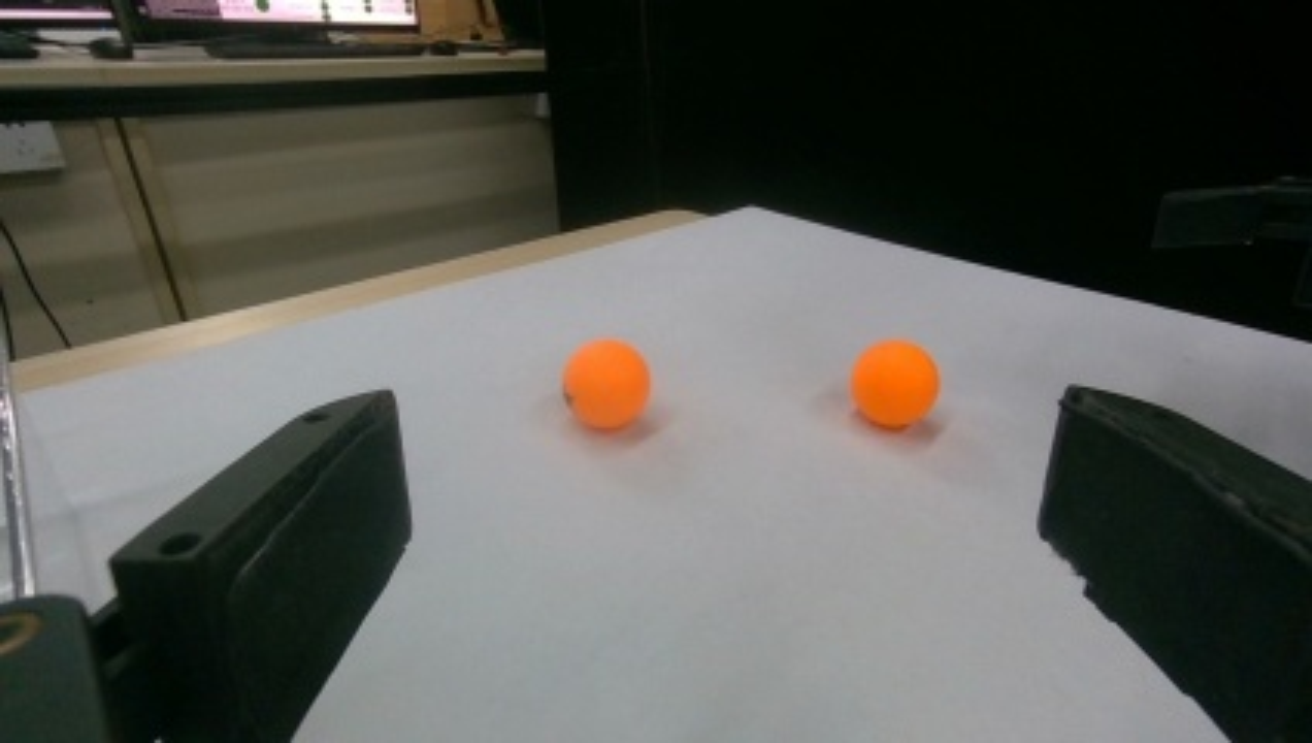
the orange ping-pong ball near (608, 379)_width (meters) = 0.037
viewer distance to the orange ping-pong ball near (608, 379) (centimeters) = 29.2
